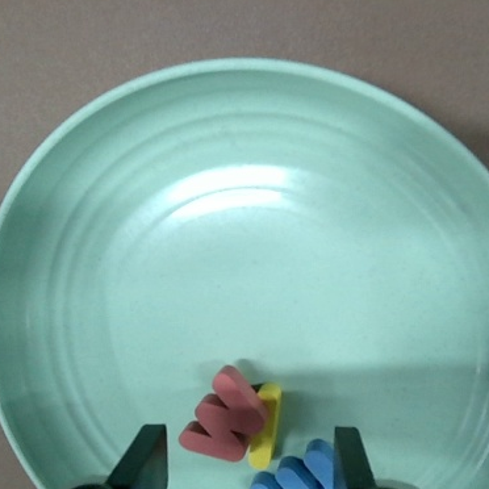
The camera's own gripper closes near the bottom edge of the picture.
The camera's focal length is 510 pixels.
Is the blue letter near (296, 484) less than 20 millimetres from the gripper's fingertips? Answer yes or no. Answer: No.
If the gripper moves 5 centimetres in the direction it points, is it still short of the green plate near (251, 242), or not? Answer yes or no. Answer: No.
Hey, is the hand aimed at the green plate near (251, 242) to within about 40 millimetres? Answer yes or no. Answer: No.
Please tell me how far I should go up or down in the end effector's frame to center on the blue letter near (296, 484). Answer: Down: 21 millimetres.
